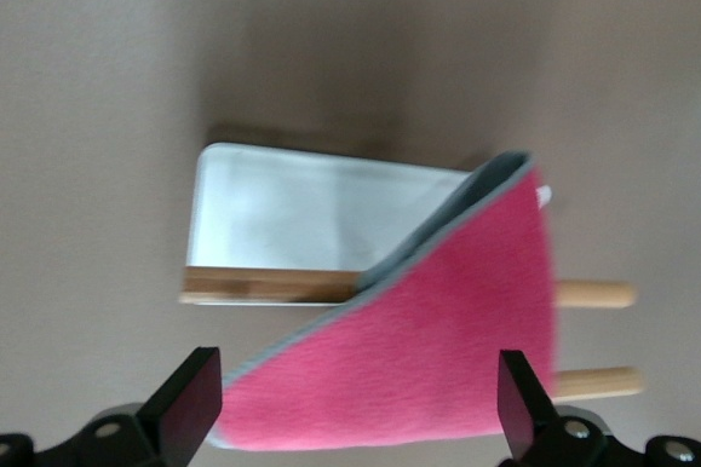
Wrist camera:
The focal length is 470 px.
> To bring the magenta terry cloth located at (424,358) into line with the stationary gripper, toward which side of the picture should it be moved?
Left.
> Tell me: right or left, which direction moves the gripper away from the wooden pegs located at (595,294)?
Left.
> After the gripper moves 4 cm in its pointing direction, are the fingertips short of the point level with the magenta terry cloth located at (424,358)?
No.
